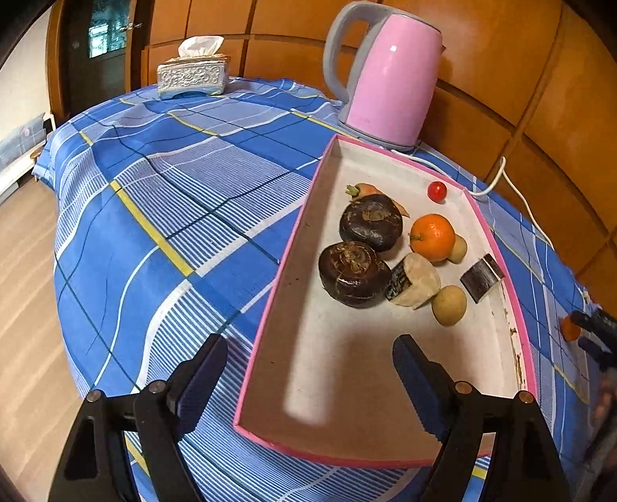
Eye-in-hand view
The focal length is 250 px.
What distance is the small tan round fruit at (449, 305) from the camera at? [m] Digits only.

0.139

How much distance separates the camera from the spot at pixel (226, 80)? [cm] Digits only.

45.5

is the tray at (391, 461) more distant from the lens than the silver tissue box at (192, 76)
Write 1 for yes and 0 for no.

0

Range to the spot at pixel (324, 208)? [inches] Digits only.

8.2

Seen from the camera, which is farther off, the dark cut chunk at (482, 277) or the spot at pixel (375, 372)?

dark cut chunk at (482, 277)

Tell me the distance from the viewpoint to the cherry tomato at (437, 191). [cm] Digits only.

26.3

